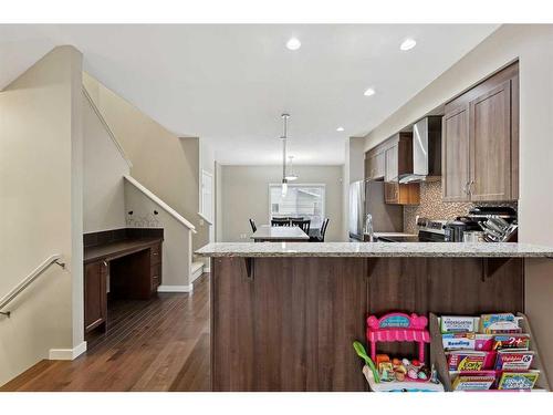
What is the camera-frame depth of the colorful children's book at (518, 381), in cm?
174.9
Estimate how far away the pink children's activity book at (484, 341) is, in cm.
180.1
